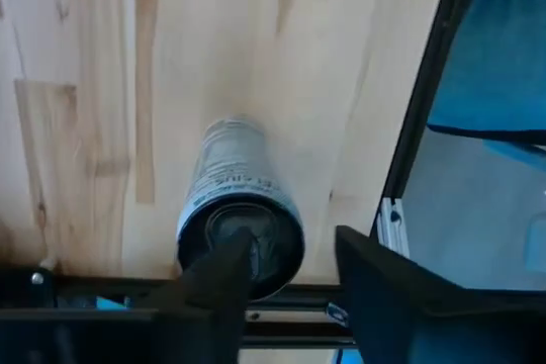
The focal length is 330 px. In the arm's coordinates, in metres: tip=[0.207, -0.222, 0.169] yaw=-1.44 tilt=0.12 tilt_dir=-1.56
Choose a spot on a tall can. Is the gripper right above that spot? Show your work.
Tall can: at (238, 197)
Going straight down, the gripper lands at: (283, 208)
Gap right in the picture ≈ -0.018 m
Gap up in the picture ≈ 0.006 m
Picture right, in the arm's axes = (cos(yaw), sin(yaw)) = (cos(-1.44), sin(-1.44)) = (0.130, -0.991)
Picture up, in the arm's axes = (-sin(yaw), cos(yaw)) = (0.991, 0.130)
Move = gap right × picture right + gap up × picture up = -0.018 × (0.130, -0.991) + 0.006 × (0.991, 0.130) = (0.004, 0.019) m
New position = tip + move = (0.207, -0.222) + (0.004, 0.019) = (0.211, -0.203) m
Length of the move = √(0.004² + 0.019²) = 0.019 m
Lined up (within 0.02 m)? 0.019 < 0.02, so yes
